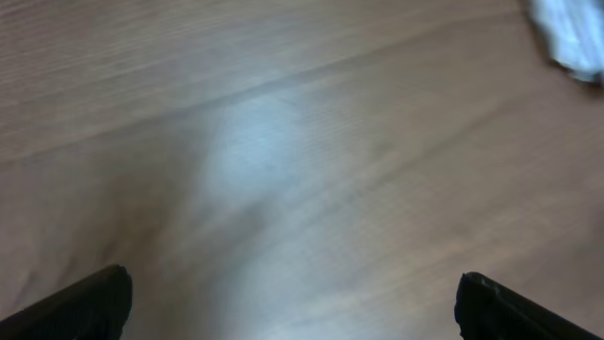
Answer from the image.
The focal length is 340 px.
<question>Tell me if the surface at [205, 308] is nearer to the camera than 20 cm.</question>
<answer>no</answer>
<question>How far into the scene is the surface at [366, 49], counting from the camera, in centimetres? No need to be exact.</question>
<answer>35 cm</answer>
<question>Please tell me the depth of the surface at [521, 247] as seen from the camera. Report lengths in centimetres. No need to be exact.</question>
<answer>39 cm</answer>
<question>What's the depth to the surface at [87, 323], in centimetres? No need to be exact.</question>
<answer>8 cm</answer>
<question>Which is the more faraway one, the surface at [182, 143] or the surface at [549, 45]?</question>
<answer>the surface at [549, 45]</answer>
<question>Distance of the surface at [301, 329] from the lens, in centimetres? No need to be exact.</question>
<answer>33 cm</answer>
